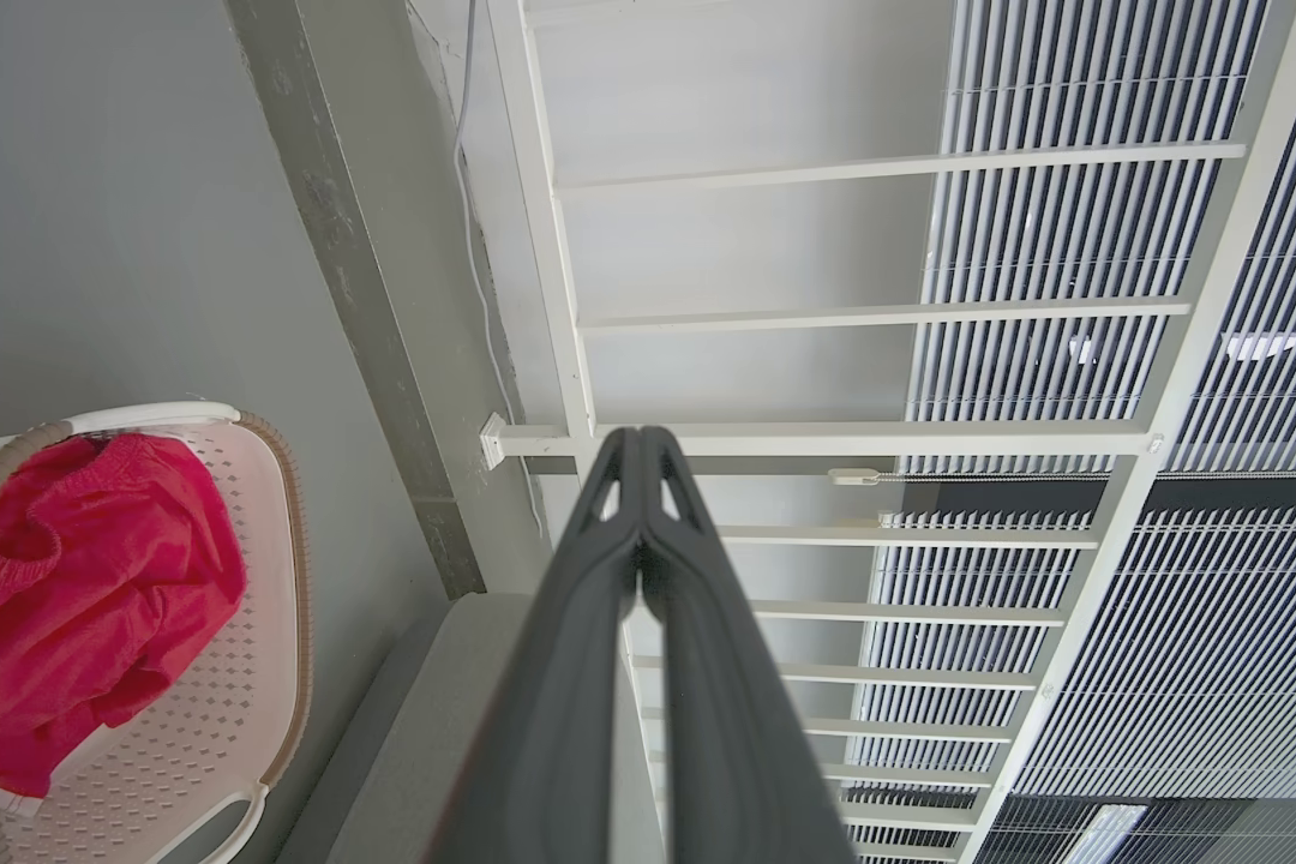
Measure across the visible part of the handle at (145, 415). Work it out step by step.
Real size ≈ 9.9 cm
Opposite edges: (67, 422), (234, 409)
Size in the image = √((234 - 67)² + (422 - 409)²) = 168 px
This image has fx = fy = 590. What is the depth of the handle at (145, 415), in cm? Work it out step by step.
Depth = focal length × real size / size in the image = 590 × 9.9 / 168 = 34.8 cm
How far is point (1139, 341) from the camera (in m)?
0.752
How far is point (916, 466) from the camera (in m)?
0.932
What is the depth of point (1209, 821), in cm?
127.5
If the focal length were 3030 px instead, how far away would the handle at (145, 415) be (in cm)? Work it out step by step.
Depth = focal length × real size / size in the image = 3030 × 9.9 / 168 = 178.6 cm
